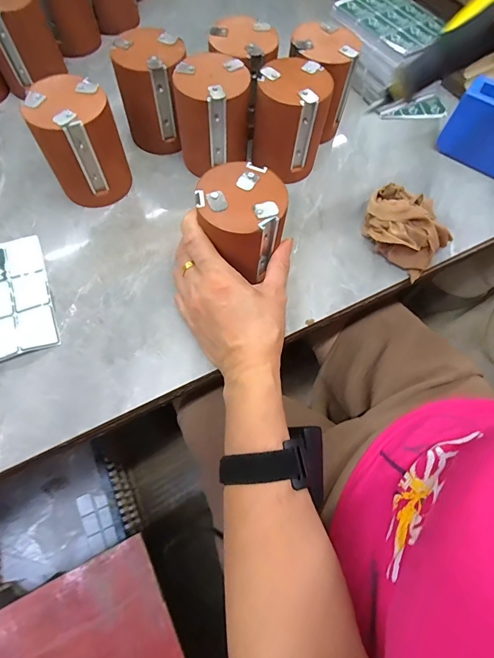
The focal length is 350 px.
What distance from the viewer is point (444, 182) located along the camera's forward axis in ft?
1.51

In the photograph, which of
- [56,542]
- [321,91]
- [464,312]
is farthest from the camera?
[464,312]

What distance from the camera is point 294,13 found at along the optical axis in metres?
0.58

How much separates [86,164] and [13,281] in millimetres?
140

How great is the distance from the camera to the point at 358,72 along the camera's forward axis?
1.638ft

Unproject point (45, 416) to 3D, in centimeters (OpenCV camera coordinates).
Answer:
(-17.9, 7.8, 31.3)

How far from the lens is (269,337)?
29.8cm

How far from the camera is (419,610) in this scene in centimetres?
18.7

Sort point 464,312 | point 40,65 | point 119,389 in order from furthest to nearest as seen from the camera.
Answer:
point 464,312, point 40,65, point 119,389

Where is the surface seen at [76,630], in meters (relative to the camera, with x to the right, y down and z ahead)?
(-0.218, 0.386, 0.453)

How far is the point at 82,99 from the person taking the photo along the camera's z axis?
333 millimetres

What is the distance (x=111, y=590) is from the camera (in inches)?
18.71

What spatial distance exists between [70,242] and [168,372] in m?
0.19

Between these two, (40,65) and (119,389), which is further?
(40,65)

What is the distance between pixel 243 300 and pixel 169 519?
2.659ft

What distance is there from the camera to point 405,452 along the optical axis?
1.029ft

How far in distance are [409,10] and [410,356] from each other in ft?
1.52

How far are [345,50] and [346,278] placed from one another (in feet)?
0.81

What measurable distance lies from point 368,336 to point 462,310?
2.944ft

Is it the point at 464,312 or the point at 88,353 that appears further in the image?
the point at 464,312

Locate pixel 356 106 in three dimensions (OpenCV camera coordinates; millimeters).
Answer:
(160, -325, 516)

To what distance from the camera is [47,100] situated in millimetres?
332

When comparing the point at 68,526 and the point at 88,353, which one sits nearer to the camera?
the point at 88,353
